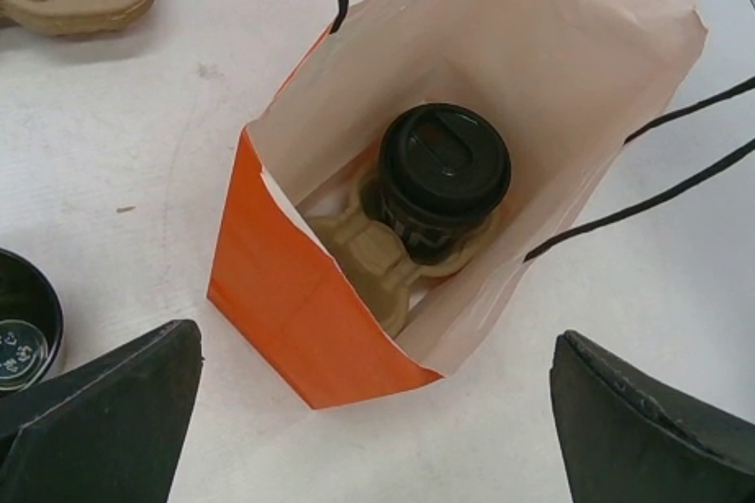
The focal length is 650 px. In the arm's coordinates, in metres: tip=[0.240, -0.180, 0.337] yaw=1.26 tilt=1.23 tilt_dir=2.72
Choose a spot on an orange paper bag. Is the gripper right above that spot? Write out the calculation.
Orange paper bag: at (546, 22)
Where the gripper would land: (242, 432)
Error right in the image ≈ 0.125 m
Error up in the image ≈ 0.211 m
Image right, in the arm's axes = (cos(yaw), sin(yaw)) = (cos(1.26), sin(1.26)) = (0.306, 0.952)
Image up, in the arm's axes = (-sin(yaw), cos(yaw)) = (-0.952, 0.306)
Move = error right × image right + error up × image up = 0.125 × (0.306, 0.952) + 0.211 × (-0.952, 0.306) = (-0.163, 0.184) m
New position = tip + move = (0.240, -0.180) + (-0.163, 0.184) = (0.077, 0.004) m
Distance to move = √((-0.163)² + 0.184²) = 0.246 m
Lined up (within 0.02 m)? 0.246 ≥ 0.02, so no
